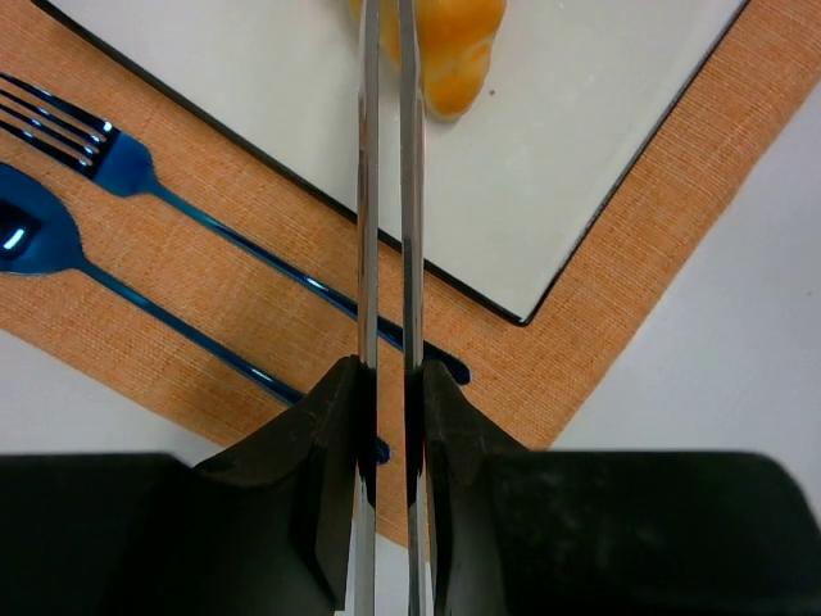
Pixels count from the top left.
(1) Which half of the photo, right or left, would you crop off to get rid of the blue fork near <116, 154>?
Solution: Left
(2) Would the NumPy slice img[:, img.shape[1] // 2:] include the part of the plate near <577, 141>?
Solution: Yes
